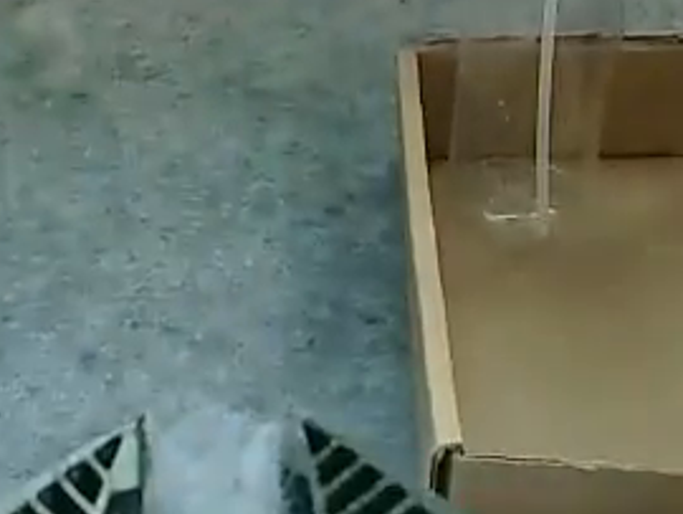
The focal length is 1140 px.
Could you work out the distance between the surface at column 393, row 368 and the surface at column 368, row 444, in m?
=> They're about 0.026 m apart.
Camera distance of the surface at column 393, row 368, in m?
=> Estimated at 0.304 m.
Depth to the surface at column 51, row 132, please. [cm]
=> 37.9 cm, roughly.
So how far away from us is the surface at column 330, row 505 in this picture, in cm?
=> Roughly 11.9 cm.
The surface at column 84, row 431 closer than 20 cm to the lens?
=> No
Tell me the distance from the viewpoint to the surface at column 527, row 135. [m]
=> 0.332 m.
